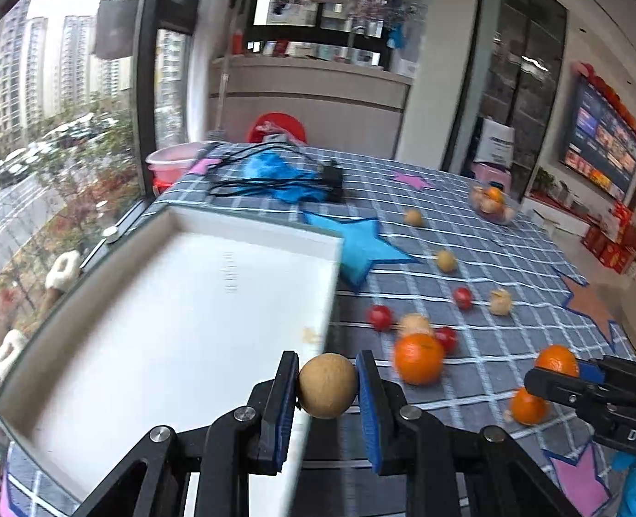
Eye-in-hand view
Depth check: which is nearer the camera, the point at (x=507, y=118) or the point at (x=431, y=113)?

the point at (x=431, y=113)

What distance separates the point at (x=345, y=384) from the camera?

3.9 inches

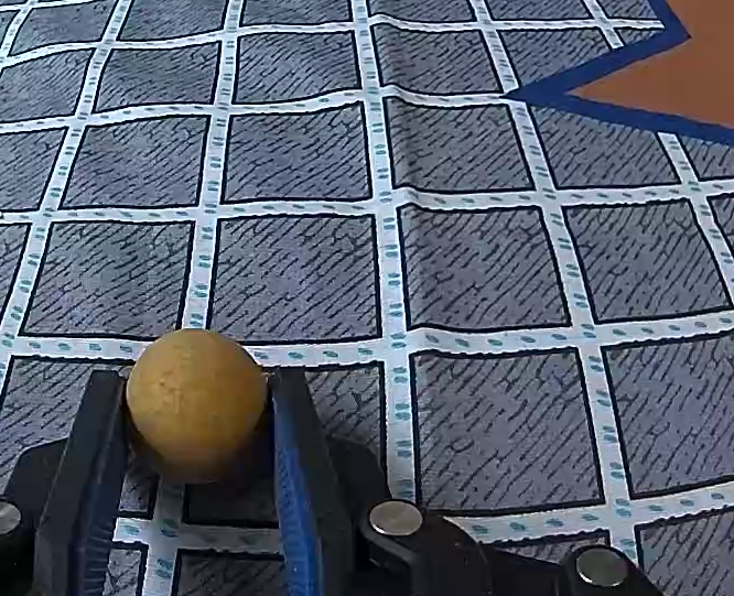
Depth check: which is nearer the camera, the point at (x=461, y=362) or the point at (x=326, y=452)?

the point at (x=326, y=452)

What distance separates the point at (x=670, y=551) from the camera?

4.5 inches

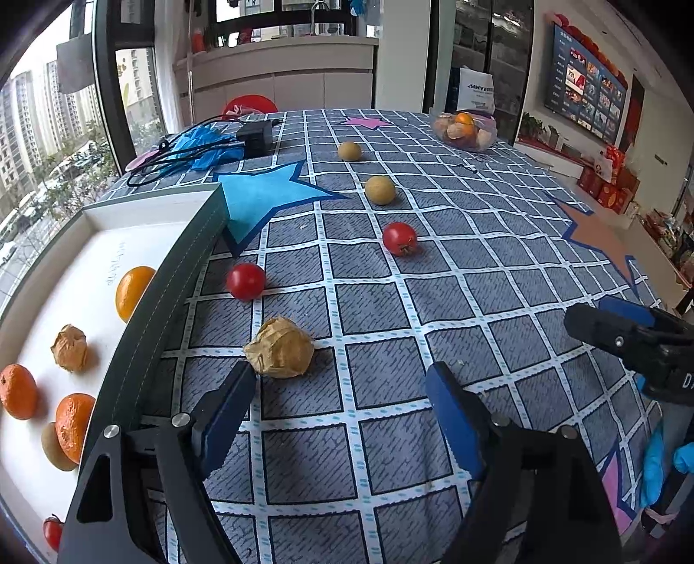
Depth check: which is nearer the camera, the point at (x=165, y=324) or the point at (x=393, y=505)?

the point at (x=393, y=505)

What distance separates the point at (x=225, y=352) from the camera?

5.0 inches

